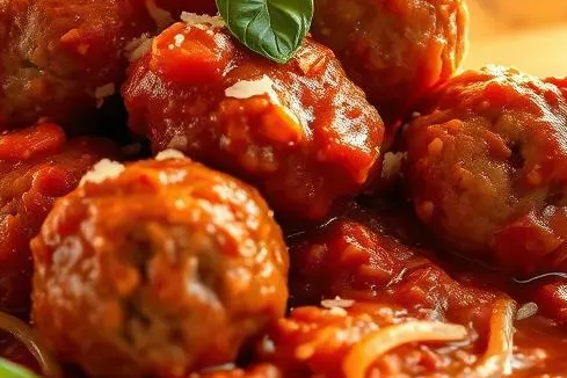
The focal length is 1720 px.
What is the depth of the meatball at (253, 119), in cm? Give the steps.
Endpoints: (137, 50), (376, 174)
Actual size ≈ 5.3 cm
Size in the image = √((376 - 137)² + (174 - 50)²) = 269 px
Distance = focal length × actual size / size in the image = 1720 × 5.3 / 269 = 33.9 cm
